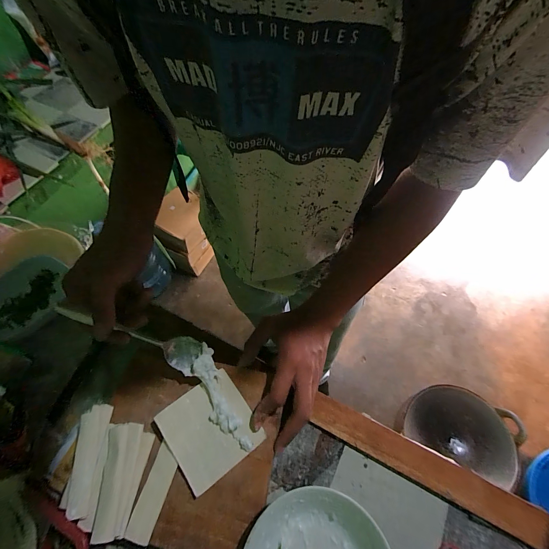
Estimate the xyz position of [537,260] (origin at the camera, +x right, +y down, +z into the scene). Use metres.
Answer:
(1.413, -0.073, 1.471)

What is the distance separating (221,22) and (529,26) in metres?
0.179

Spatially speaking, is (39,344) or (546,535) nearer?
(546,535)

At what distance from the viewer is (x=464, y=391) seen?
1114mm

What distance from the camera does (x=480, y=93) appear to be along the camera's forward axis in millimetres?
207

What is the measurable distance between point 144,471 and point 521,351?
5.119 ft

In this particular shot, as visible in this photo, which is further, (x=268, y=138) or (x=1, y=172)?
(x=1, y=172)

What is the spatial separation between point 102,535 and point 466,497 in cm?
39.8

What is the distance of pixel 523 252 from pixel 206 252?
1.738 metres

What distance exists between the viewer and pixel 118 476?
29.9 cm

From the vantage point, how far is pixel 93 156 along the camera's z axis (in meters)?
0.633

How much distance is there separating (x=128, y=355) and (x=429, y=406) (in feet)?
3.878

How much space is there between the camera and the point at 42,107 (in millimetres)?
681

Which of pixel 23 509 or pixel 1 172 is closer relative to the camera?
pixel 23 509

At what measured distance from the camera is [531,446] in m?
1.071

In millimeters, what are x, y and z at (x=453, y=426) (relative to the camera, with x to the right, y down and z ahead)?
(696, 589, 1064)

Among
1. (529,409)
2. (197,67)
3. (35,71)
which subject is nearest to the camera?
(197,67)

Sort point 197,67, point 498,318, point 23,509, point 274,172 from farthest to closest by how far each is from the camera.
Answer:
point 498,318 → point 23,509 → point 274,172 → point 197,67

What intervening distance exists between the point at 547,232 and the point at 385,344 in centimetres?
131.7

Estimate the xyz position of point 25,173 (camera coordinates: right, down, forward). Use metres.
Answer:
(-0.531, -0.216, 0.585)

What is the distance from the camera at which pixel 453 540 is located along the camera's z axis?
0.307 m

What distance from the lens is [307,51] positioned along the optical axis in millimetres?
164

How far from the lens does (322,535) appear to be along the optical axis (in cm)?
30.3
